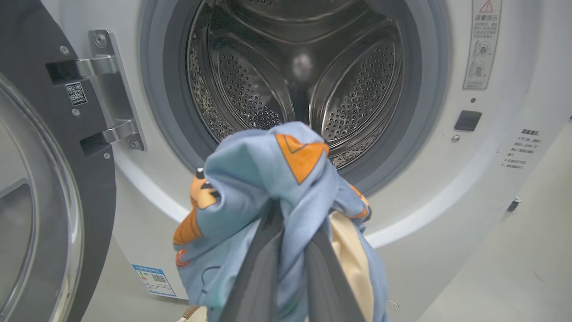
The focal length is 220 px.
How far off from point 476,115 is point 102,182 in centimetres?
42.5

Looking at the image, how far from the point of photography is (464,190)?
264mm

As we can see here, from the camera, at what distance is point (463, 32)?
7.55 inches

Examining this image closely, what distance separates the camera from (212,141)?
36.8 centimetres

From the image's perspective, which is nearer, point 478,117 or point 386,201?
point 478,117

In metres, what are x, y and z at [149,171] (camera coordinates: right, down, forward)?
(-0.198, 0.001, 0.314)

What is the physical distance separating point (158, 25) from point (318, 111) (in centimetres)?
44.7

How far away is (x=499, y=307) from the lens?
1.858 ft

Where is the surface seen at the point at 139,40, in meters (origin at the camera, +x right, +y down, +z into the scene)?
(-0.154, -0.136, 0.224)

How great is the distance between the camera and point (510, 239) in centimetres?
80.2

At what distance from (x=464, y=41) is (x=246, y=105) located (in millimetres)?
539

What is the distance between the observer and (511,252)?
74.2 cm

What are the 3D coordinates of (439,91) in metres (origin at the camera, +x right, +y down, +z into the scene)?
(0.161, -0.083, 0.225)

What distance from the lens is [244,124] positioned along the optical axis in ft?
2.204

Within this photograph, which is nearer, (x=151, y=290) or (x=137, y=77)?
(x=137, y=77)

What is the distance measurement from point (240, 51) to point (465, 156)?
0.540 meters

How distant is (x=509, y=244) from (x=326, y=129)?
0.835 m

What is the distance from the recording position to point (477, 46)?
0.196 meters

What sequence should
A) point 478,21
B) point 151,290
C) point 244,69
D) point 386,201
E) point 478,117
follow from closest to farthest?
point 478,21 → point 478,117 → point 386,201 → point 151,290 → point 244,69

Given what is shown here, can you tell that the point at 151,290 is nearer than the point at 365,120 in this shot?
Yes

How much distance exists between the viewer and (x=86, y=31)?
8.68 inches

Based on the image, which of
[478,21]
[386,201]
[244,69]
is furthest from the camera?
[244,69]

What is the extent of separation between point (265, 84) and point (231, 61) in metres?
0.108
